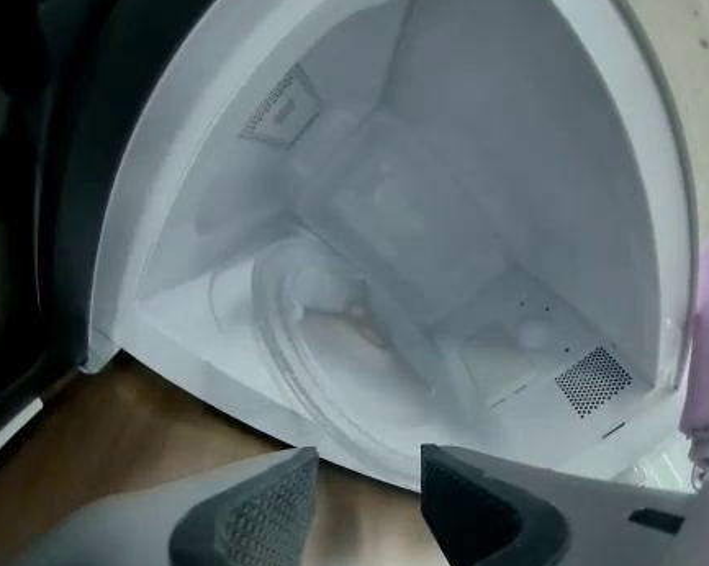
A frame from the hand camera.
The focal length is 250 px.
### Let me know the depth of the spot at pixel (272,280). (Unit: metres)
I'd estimate 0.179 metres.

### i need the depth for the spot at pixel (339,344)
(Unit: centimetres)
It's about 17.9 centimetres away.

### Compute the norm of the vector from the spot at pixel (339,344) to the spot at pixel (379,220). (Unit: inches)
Roughly 8.2 inches.

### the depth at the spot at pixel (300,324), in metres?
0.162 metres from the camera.

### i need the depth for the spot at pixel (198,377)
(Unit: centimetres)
Roughly 9.9 centimetres.

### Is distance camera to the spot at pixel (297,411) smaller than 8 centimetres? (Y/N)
N.

